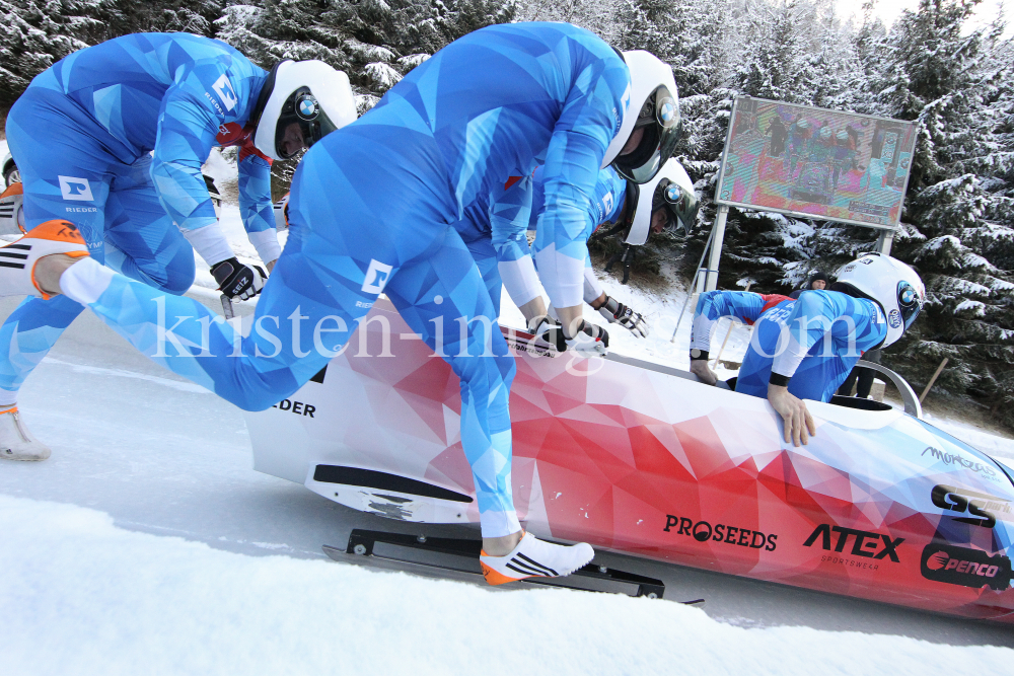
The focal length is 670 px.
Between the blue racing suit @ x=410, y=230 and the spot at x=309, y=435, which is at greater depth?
the spot at x=309, y=435
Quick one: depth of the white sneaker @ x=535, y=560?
1.67 m
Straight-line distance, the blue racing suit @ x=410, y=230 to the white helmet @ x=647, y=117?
0.66 m
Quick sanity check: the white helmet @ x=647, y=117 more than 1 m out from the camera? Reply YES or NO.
YES
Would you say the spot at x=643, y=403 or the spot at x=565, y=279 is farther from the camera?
the spot at x=643, y=403
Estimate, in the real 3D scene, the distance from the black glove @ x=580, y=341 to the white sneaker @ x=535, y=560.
0.56 m
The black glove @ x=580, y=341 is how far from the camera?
1.68 m
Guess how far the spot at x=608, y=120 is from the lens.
1.53 m
